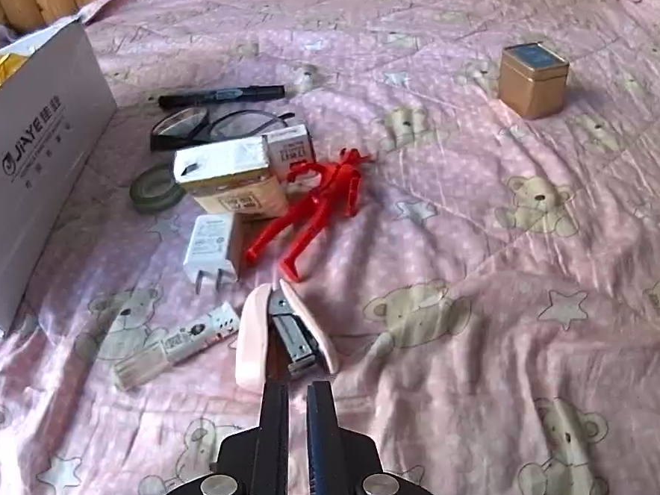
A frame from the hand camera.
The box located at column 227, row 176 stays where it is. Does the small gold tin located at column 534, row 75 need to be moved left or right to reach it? Left.
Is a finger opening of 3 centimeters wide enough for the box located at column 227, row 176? No.
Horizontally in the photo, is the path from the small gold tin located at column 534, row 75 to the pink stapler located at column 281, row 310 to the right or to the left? Left.
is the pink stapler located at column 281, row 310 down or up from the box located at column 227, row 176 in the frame Down.
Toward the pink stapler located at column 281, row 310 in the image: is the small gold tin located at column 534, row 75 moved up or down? Down.
